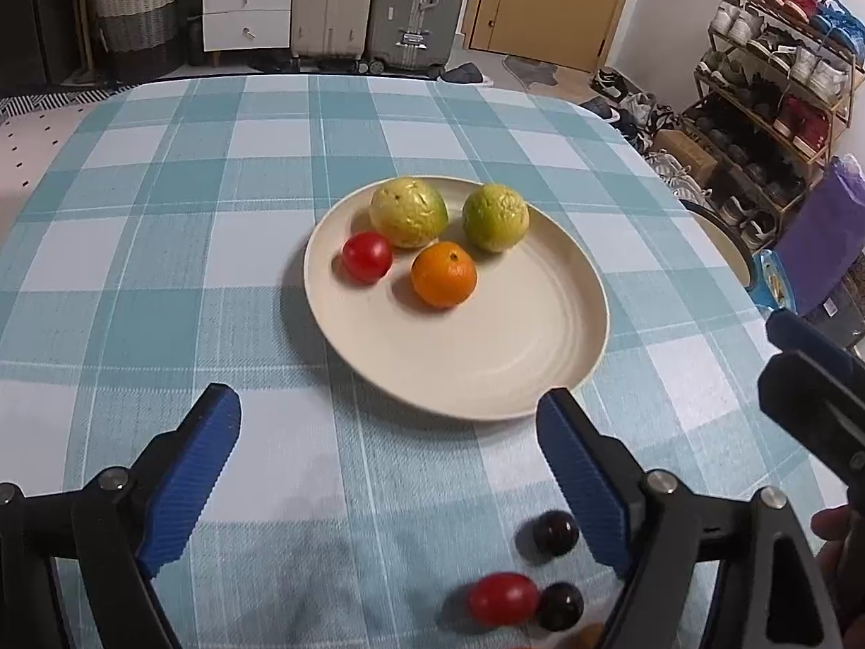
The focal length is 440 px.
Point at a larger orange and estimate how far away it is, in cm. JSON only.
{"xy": [444, 277], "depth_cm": 30.4}
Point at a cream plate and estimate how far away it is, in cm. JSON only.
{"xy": [531, 331], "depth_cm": 32.0}
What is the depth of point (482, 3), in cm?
227.9
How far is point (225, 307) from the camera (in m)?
0.301
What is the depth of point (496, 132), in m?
0.544
